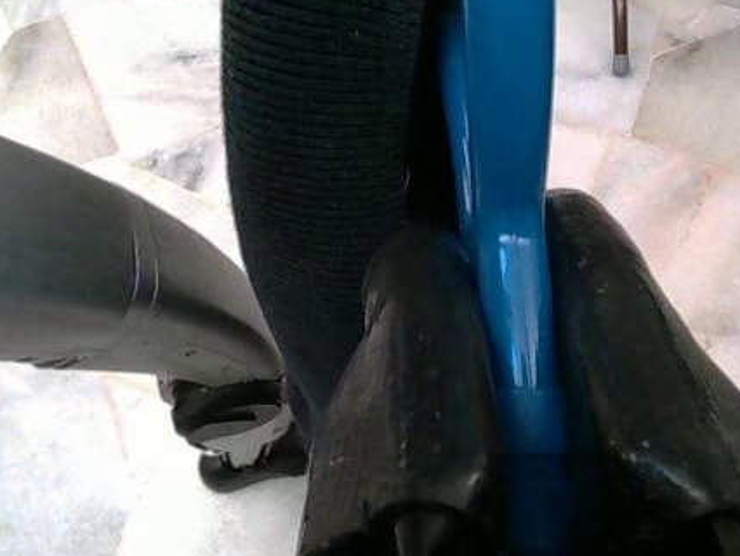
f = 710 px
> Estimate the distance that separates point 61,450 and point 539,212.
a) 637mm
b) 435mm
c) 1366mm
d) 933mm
d) 933mm
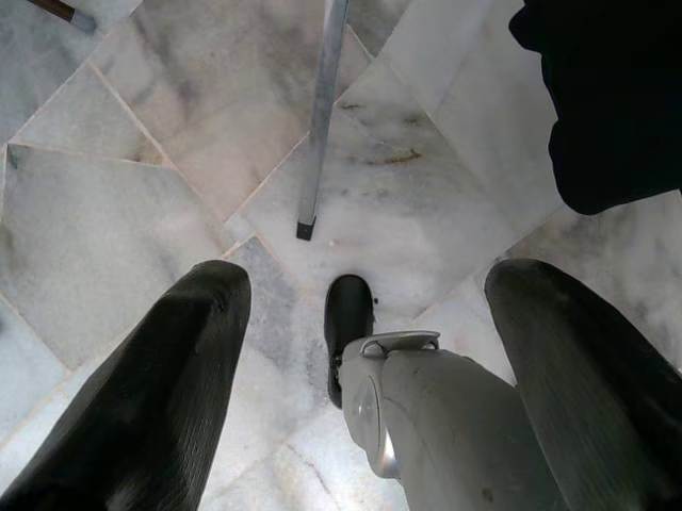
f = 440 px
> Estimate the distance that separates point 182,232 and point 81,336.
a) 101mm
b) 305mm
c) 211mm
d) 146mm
c) 211mm
